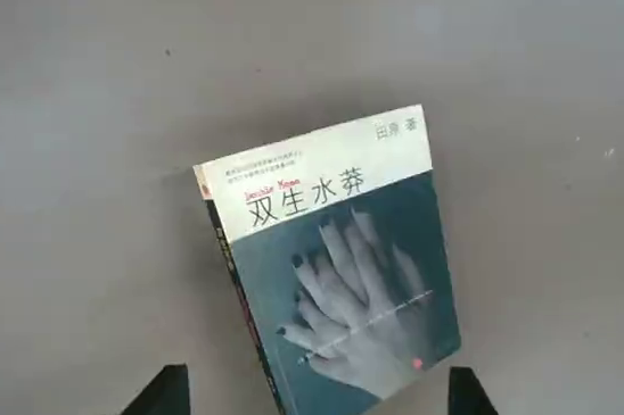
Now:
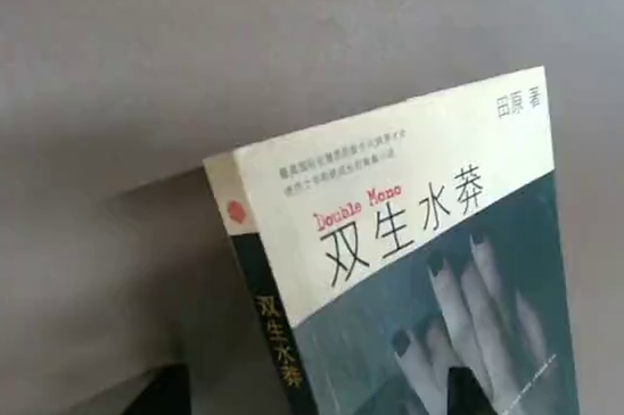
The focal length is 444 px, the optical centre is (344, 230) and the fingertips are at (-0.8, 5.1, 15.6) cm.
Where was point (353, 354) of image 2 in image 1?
[264, 260]
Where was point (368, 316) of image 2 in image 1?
[275, 244]
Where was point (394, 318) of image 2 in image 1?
[293, 247]
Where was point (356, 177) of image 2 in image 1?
[271, 175]
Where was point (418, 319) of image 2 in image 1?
[309, 250]
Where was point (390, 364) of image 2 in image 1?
[289, 270]
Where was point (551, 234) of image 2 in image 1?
[429, 211]
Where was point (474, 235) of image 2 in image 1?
[355, 208]
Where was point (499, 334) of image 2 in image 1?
[376, 268]
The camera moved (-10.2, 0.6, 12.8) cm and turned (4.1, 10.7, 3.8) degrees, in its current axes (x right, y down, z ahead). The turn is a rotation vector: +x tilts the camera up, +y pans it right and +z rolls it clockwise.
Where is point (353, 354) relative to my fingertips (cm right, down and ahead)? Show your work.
Same point in image 1: (264, 260)
Lens distortion: small
With the camera's turn undone = (264, 260) rotated by (-4.1, -10.7, -3.8) degrees = (177, 303)
Disparity in x = 177 - 353 = -176 px
Pixels from centre = 177 - 344 = -167 px
Depth = (focal length * move right - pixels from centre * move ahead) / disparity = (444 * (-10.2) - (-167) * 12.8) / (-176) = (-4528.8 - (-2137.6)) / (-176) = -2391.2 / (-176) = 13.6 cm
Right of the camera = (x - centre x) * depth / focal length = (353 - 344) * 13.6 / 444 = 0.3 cm
Down from the camera = (y - centre y) * depth / focal length = (354 - 230) * 13.6 / 444 = 3.8 cm
Offset = (right, down, depth) - fingertips = (0.3, 3.8, 13.6) - (-0.8, 5.1, 15.6) = (1.1, -1.3, -2.0) cm
If I closed now, would that point be between the fingertips? maybe
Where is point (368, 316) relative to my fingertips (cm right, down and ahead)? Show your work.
Same point in image 1: (275, 244)
Lens distortion: small
With the camera's turn undone = (275, 244) rotated by (-4.1, -10.7, -3.8) degrees = (188, 285)
Disparity in x = 188 - 368 = -180 px
Pixels from centre = 188 - 344 = -156 px
Depth = (focal length * move right - pixels from centre * move ahead) / disparity = (444 * (-10.2) - (-156) * 12.8) / (-180) = (-4528.8 - (-1996.8)) / (-180) = -2532 / (-180) = 14.1 cm
Right of the camera = (x - centre x) * depth / focal length = (368 - 344) * 14.1 / 444 = 0.8 cm
Down from the camera = (y - centre y) * depth / focal length = (316 - 230) * 14.1 / 444 = 2.7 cm
Offset = (right, down, depth) - fingertips = (0.8, 2.7, 14.1) - (-0.8, 5.1, 15.6) = (1.6, -2.4, -1.5) cm
If I closed now, would that point be between the fingertips? no
